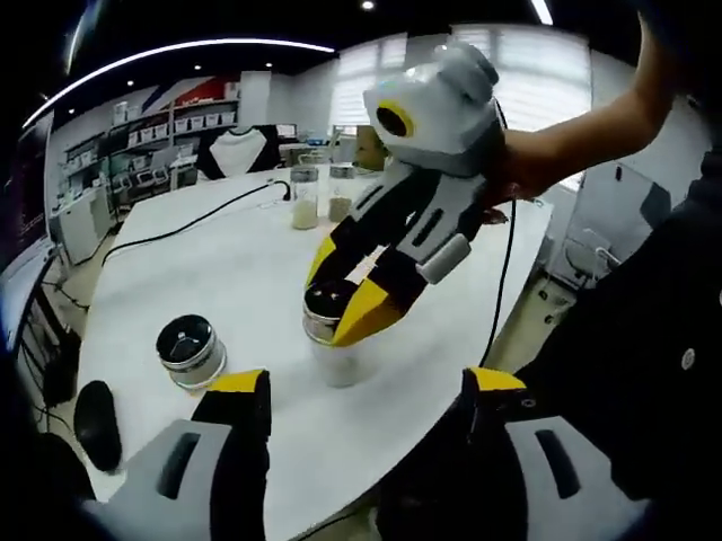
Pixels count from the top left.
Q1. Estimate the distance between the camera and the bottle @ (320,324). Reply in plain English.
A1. Estimated at 14.6cm.

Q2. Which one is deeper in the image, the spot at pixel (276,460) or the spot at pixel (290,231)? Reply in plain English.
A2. The spot at pixel (290,231) sits farther back.

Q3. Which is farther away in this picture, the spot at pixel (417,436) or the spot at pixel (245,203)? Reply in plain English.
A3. The spot at pixel (245,203).

